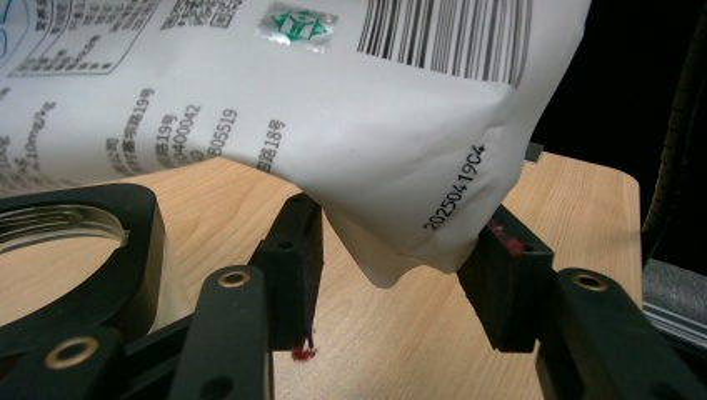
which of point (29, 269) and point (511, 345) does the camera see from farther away point (29, 269)
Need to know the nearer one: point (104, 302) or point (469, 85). point (469, 85)
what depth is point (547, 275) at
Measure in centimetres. approx. 6.8 cm
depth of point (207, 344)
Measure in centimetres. approx. 4.9 cm
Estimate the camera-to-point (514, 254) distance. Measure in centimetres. approx. 6.7 cm
